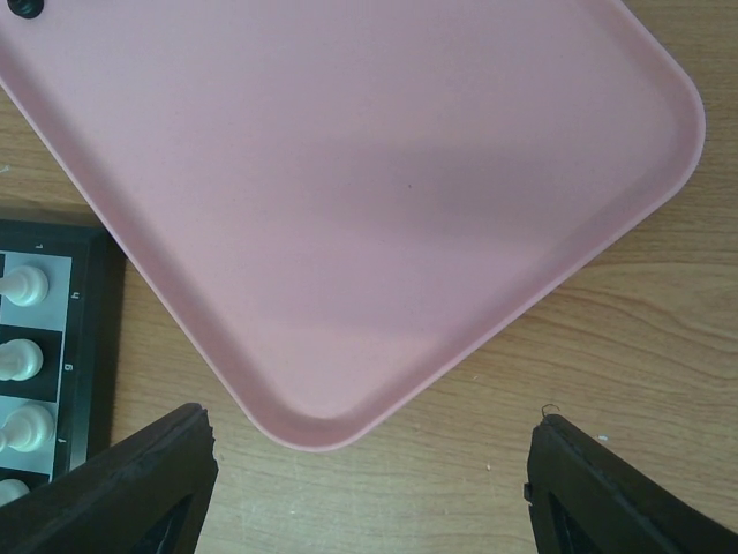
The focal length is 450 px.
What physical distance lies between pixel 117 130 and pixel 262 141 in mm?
71

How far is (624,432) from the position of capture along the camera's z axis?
0.612 feet

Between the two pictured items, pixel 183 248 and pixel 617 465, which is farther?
pixel 183 248

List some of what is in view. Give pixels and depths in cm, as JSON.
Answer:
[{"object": "pink rounded tray", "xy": [347, 173], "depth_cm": 19.8}]

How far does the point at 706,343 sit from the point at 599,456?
0.152 m

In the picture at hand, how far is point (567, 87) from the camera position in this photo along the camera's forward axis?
0.187 meters

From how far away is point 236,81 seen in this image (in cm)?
20.4

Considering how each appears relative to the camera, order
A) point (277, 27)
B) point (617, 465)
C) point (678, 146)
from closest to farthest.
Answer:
point (617, 465) < point (678, 146) < point (277, 27)

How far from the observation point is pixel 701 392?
7.22 inches

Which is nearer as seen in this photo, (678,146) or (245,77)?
(678,146)

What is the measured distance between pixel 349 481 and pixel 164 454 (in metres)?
0.145

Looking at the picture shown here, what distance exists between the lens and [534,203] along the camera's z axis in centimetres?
18.9

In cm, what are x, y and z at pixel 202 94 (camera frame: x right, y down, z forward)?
(-7.7, -8.3, 20.6)

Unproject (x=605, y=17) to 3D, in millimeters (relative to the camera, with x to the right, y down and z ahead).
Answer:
(96, -105, 181)

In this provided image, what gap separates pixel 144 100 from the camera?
209 millimetres

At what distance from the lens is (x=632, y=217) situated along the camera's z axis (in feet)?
0.576

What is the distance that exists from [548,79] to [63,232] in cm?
22.0

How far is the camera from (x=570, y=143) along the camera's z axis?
0.187m
